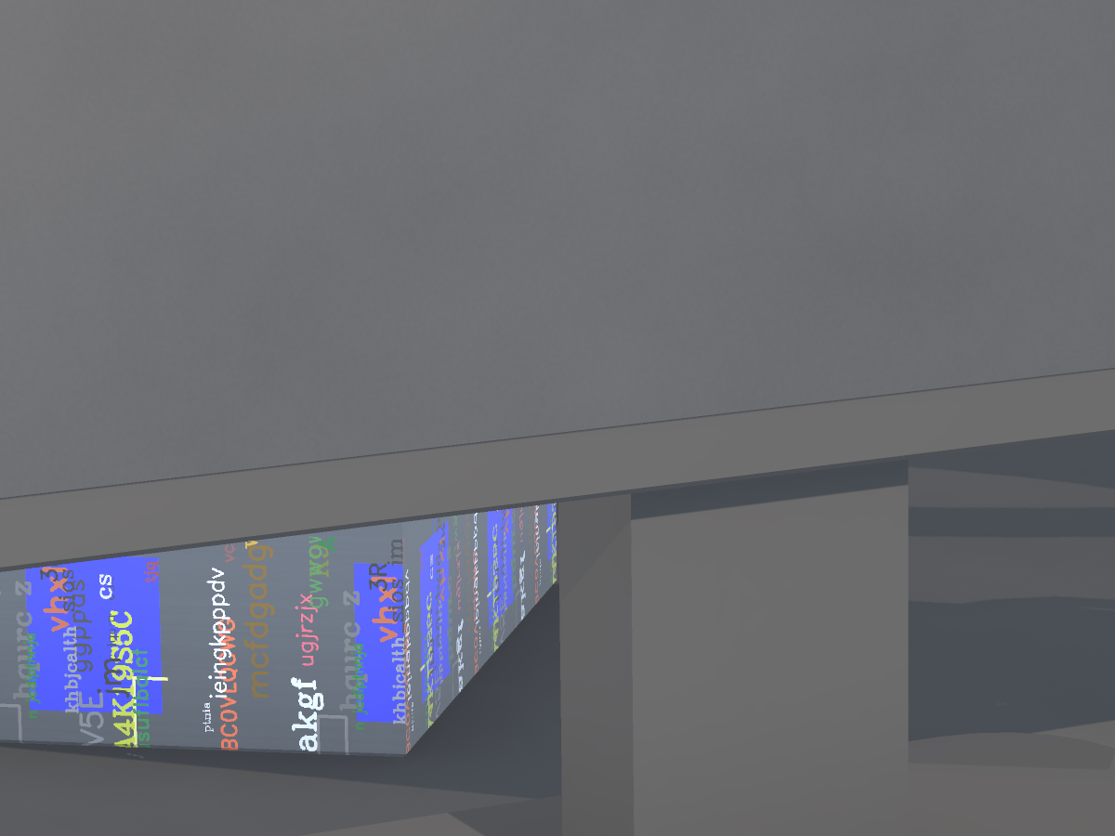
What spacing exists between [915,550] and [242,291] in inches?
16.69

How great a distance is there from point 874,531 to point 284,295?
0.128m

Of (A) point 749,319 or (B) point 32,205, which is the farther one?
(A) point 749,319

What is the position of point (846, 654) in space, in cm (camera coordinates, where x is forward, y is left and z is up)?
(90.3, -5.0, -4.1)

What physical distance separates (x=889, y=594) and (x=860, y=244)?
0.214 ft

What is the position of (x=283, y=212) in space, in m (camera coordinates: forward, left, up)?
(0.826, 0.043, 0.032)

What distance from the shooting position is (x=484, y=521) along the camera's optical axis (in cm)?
111.0

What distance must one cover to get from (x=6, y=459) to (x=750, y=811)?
0.160 m

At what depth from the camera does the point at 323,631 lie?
1.037 m

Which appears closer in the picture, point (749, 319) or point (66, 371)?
point (66, 371)

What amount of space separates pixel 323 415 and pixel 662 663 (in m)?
0.085

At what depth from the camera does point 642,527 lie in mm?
879

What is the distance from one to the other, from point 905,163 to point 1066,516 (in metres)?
0.389

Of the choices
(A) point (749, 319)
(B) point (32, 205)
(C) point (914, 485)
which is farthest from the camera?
(C) point (914, 485)

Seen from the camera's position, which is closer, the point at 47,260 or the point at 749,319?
the point at 47,260

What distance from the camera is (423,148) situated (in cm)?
83.6

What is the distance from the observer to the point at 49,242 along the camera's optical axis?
2.648 ft

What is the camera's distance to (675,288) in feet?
2.832

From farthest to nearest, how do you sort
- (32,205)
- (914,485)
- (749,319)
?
(914,485), (749,319), (32,205)

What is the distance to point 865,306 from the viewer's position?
882 millimetres

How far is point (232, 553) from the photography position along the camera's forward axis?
103.8 centimetres

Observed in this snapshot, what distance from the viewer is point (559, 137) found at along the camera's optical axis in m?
0.848

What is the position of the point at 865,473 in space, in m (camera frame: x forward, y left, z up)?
(0.899, -0.053, -0.009)
